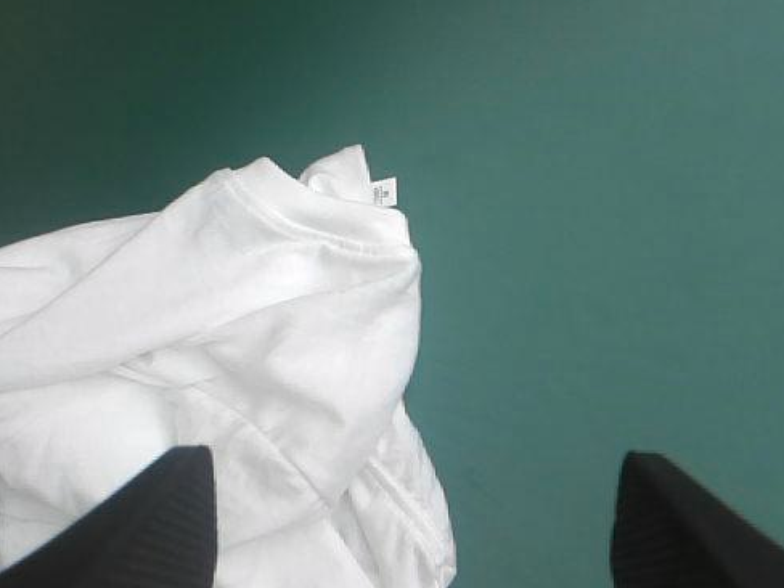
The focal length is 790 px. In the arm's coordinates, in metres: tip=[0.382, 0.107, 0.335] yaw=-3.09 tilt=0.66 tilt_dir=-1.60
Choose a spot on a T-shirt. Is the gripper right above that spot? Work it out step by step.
T-shirt: at (219, 384)
Where the gripper would land: (370, 523)
Gap right in the picture ≈ -0.069 m
Gap up in the picture ≈ 0.058 m
Picture right, in the arm's axes = (cos(yaw), sin(yaw)) = (cos(-3.09), sin(-3.09)) = (-0.999, -0.052)
Picture up, in the arm's axes = (-sin(yaw), cos(yaw)) = (0.052, -0.999)
Move = gap right × picture right + gap up × picture up = -0.069 × (-0.999, -0.052) + 0.058 × (0.052, -0.999) = (0.072, -0.054) m
Target = tip + move = (0.382, 0.107) + (0.072, -0.054) = (0.454, 0.053) m
Length of the move = √(0.072² + (-0.054)²) = 0.090 m
Lined up (within 0.02 m)? 0.090 ≥ 0.02, so no
